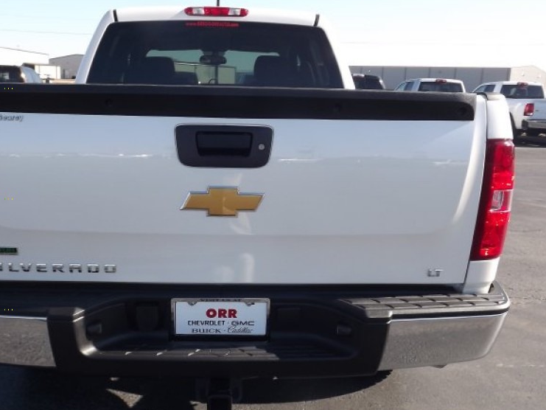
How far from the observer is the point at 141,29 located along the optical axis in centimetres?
441

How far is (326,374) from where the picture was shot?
2.50 metres

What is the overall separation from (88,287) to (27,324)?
28 cm

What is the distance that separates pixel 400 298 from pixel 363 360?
0.30 m

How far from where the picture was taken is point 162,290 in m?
2.48

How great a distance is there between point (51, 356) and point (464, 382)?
8.30 feet

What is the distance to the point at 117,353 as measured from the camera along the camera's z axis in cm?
238

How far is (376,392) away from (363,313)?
1354 millimetres

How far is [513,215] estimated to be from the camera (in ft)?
29.0

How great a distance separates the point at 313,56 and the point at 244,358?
2.82 m

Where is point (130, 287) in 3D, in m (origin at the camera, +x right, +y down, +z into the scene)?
(-0.58, 0.34, 2.49)

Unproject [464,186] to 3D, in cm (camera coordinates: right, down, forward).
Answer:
(76, -7, 249)

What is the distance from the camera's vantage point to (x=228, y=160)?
2.36 m

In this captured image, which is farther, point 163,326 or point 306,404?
point 306,404

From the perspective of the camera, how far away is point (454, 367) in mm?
3989

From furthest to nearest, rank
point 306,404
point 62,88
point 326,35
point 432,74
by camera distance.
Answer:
point 432,74, point 326,35, point 306,404, point 62,88

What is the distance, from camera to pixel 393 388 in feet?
11.9

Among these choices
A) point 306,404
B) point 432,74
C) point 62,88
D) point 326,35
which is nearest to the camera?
point 62,88

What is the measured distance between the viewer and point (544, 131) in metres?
20.4

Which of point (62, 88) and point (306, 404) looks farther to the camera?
point (306, 404)

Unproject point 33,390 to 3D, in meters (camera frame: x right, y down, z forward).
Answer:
(-1.36, 1.05, 3.39)

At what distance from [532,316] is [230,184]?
3.54 m

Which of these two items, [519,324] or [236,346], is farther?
[519,324]
